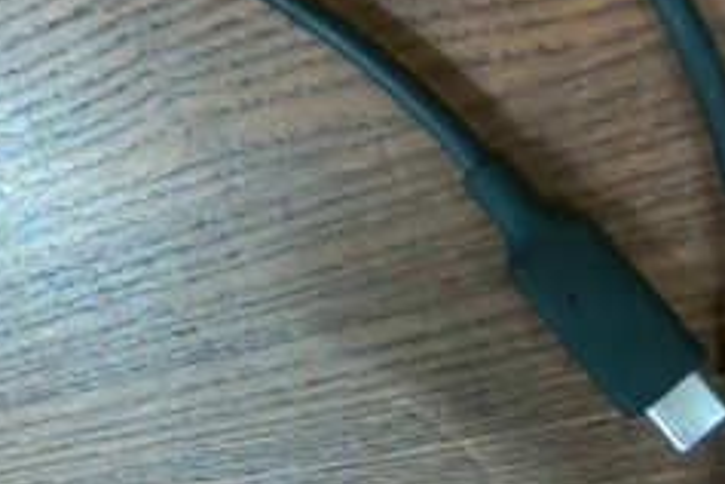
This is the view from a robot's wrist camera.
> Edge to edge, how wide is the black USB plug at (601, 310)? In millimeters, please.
Probably around 12 millimeters.
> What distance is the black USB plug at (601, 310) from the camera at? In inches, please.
Maybe 4.7 inches.
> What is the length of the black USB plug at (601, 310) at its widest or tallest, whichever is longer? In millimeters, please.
Estimated 40 millimeters.
